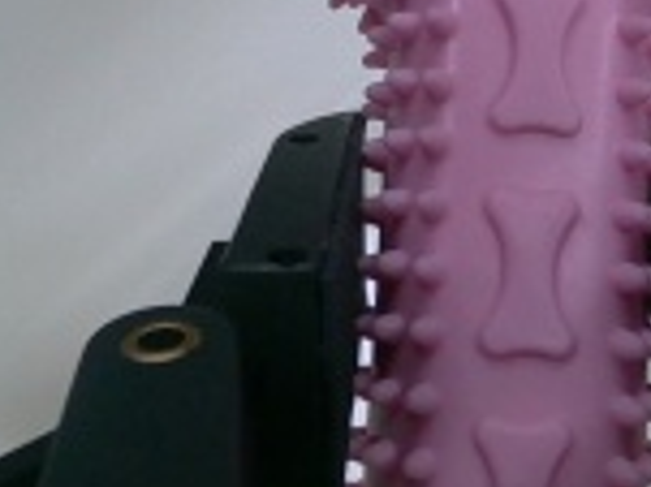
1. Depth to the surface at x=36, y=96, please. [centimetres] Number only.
22.3
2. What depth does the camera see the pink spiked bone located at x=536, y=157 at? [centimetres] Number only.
7.7
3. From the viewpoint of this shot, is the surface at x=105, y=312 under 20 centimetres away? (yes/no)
No
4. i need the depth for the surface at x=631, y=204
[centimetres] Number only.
7.7
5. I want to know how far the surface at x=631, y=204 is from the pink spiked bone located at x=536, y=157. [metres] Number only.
0.009
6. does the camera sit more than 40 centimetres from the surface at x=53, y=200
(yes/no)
No
